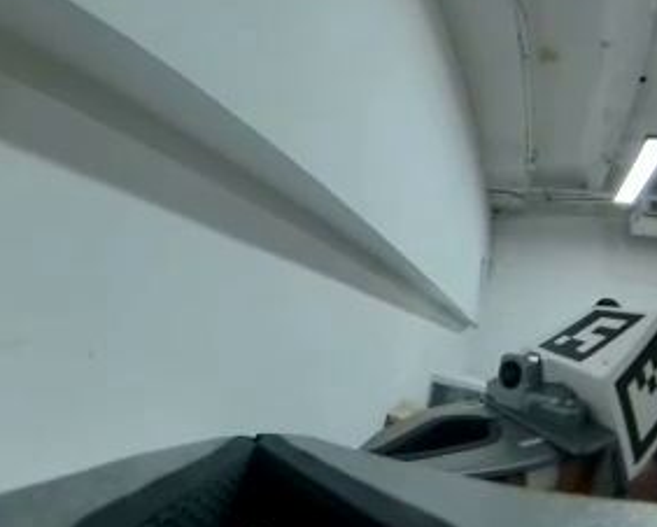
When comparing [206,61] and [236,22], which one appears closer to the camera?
[206,61]

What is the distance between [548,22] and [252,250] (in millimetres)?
2667

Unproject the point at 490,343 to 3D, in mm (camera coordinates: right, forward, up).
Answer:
(2044, 4309, -985)

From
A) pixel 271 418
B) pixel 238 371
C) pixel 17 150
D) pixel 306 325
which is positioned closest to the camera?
pixel 17 150

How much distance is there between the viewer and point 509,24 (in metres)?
1.96

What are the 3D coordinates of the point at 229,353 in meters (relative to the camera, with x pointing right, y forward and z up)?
(-0.229, 0.790, -0.214)

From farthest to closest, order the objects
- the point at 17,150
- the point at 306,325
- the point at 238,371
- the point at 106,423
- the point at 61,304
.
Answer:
the point at 306,325
the point at 238,371
the point at 106,423
the point at 61,304
the point at 17,150

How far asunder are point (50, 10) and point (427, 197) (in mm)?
1535

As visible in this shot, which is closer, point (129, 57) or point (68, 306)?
point (129, 57)

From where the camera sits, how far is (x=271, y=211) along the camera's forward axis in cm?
88.3

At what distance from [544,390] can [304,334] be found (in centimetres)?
90.4

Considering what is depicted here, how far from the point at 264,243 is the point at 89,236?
0.45 m

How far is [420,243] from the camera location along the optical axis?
153.3 cm

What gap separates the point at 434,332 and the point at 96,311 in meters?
2.56

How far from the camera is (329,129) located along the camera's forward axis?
80.5 cm

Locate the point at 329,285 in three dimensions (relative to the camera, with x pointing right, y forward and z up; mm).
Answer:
(5, 1187, -74)

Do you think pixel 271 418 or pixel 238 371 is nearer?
pixel 238 371

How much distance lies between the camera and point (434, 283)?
1831 millimetres

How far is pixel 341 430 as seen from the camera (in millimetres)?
1409

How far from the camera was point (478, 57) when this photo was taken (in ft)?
7.53

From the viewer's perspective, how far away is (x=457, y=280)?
248.0 cm

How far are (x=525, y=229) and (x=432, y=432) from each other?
5.02m

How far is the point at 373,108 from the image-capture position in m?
1.03
